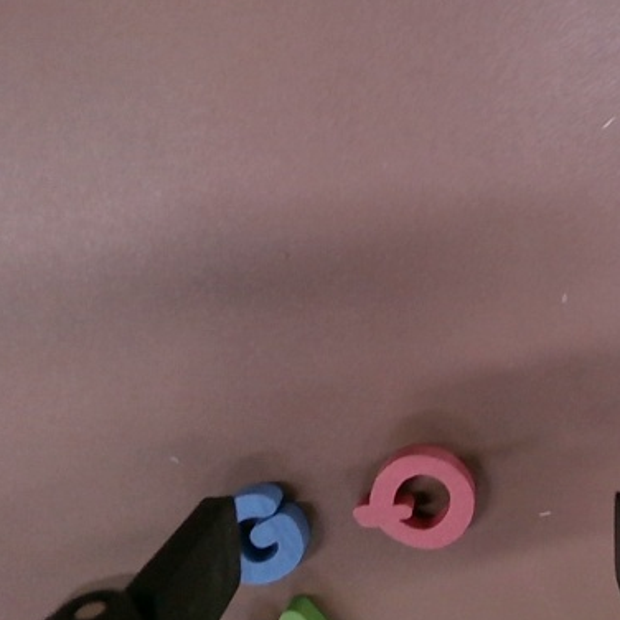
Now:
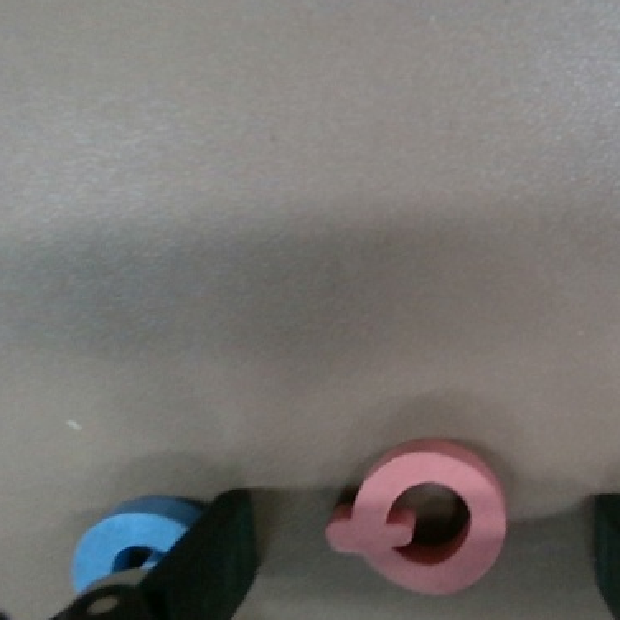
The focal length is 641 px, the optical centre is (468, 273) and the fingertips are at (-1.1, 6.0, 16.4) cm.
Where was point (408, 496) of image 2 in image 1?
[407, 484]
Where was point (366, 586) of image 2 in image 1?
[386, 546]
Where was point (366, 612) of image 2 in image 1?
[389, 564]
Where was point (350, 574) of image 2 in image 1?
[374, 539]
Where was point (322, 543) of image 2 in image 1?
[352, 521]
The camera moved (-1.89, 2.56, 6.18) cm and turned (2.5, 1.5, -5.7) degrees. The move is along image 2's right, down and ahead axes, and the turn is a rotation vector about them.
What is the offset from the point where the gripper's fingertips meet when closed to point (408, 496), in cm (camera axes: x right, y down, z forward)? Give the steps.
Same point in image 1: (407, 484)
Lens distortion: small
Without the rotation = (407, 484) rotated by (-2.5, -1.5, 5.7) degrees = (366, 508)
Disparity in x = 366 − 408 = -42 px
Pixels from centre = 366 − 468 = -102 px
Depth = (focal length × move right − pixels from centre × move ahead) ÷ disparity = (641 × (-1.89) − (-102) × 6.18) ÷ (-42) = (-1211.49 − (-630.36)) ÷ (-42) = -581.13 ÷ (-42) = 13.8 cm
Right of the camera = (x − centre x) × depth ÷ focal length = (408 − 468) × 13.8 ÷ 641 = -1.3 cm
Down from the camera = (y − centre y) × depth ÷ focal length = (496 − 273) × 13.8 ÷ 641 = 4.8 cm
Offset = (right, down, depth) − fingertips = (-1.3, 4.8, 13.8) − (-1.1, 6.0, 16.4) = (-0.2, -1.2, -2.6) cm
Between the fingers? maybe
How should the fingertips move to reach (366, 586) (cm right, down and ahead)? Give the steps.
Same point in image 1: (386, 546)
Lens distortion: small
Without the rotation = (386, 546) rotated by (-2.5, -1.5, 5.7) degrees = (338, 570)
Disparity in x = 338 − 366 = -28 px
Pixels from centre = 338 − 468 = -130 px
Depth = (focal length × move right − pixels from centre × move ahead) ÷ disparity = (641 × (-1.89) − (-130) × 6.18) ÷ (-28) = (-1211.49 − (-803.4)) ÷ (-28) = -408.09 ÷ (-28) = 14.6 cm
Right of the camera = (x − centre x) × depth ÷ focal length = (366 − 468) × 14.6 ÷ 641 = -2.3 cm
Down from the camera = (y − centre y) × depth ÷ focal length = (586 − 273) × 14.6 ÷ 641 = 7.1 cm
Offset = (right, down, depth) − fingertips = (-2.3, 7.1, 14.6) − (-1.1, 6.0, 16.4) = (-1.2, 1.1, -1.8) cm
Between the fingers? yes
